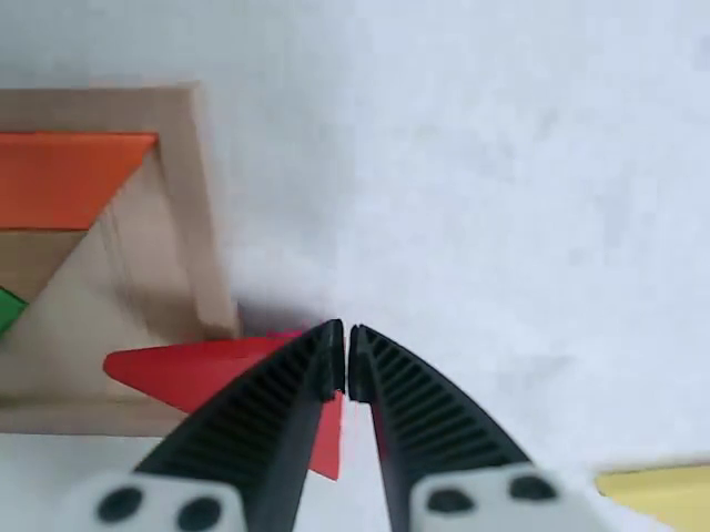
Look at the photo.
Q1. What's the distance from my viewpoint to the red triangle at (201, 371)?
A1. 5.7 in

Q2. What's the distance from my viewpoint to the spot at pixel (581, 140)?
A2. 4.8 in

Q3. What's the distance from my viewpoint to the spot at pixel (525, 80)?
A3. 4.6 in

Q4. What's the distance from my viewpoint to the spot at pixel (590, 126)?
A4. 4.8 in

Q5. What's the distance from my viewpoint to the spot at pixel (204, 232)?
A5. 5.6 in

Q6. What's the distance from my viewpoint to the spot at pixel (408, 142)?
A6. 4.9 in

